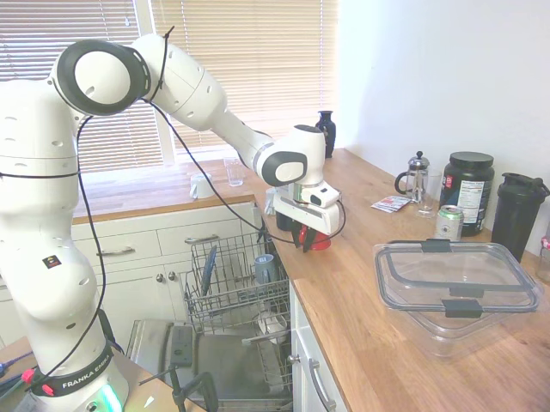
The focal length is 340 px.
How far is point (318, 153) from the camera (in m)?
0.782
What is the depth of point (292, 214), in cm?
90.6
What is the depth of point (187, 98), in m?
0.587
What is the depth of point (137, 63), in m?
0.493
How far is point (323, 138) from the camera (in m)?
0.785
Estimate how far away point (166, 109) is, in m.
0.611
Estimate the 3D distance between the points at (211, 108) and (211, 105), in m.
0.006
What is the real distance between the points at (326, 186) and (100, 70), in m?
0.545
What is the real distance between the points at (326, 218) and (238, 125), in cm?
30.4
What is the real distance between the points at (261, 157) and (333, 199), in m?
0.203
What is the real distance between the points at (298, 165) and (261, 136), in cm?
13.7
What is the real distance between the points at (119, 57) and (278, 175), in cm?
38.4
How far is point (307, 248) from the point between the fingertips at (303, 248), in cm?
2.3
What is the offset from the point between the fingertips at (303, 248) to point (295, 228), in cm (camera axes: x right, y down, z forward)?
-2.5, -5.7, -2.0
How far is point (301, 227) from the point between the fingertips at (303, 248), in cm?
6.8
